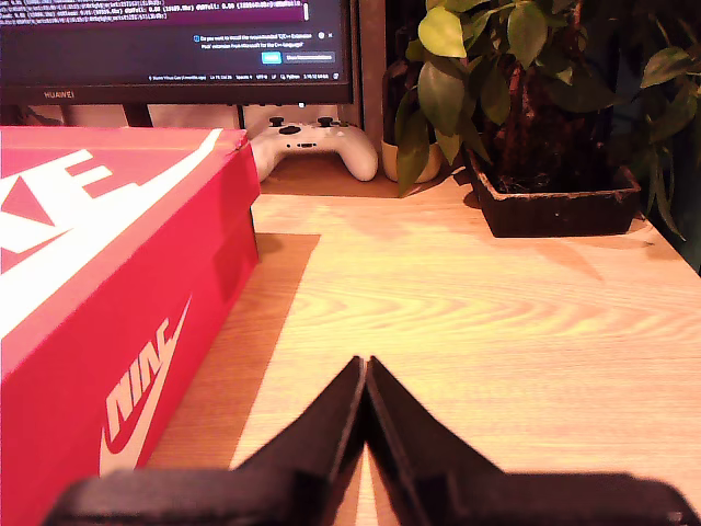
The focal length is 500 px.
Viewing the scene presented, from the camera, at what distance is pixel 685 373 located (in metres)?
0.298

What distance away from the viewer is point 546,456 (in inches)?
10.06

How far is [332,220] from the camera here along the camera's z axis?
1.603 feet

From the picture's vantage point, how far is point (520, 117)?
467 mm

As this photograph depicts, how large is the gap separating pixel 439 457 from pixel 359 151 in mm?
503

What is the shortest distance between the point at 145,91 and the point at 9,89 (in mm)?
145

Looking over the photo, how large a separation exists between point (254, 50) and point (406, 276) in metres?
0.231

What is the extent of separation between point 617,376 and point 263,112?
1.627 feet

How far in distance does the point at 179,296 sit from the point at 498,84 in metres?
0.303

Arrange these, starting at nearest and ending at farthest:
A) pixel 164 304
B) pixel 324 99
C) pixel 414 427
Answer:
pixel 414 427 < pixel 164 304 < pixel 324 99

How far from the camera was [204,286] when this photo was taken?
317mm

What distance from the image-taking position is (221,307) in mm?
352

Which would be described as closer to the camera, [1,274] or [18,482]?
[18,482]

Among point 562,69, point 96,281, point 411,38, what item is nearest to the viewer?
point 96,281

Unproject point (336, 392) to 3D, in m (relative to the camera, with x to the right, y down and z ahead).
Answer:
(-0.004, 0.028, 0.107)

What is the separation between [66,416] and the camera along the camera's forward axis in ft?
0.629

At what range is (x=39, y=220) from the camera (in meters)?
0.264

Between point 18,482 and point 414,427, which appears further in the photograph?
point 18,482

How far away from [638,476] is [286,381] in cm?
19.4

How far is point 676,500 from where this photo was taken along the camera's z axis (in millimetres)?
54

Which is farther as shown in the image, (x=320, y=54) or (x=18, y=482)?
(x=320, y=54)

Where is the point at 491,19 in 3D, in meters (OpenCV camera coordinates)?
(0.099, -0.180, 0.369)

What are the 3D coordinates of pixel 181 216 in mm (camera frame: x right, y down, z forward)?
(-97, -26, 275)
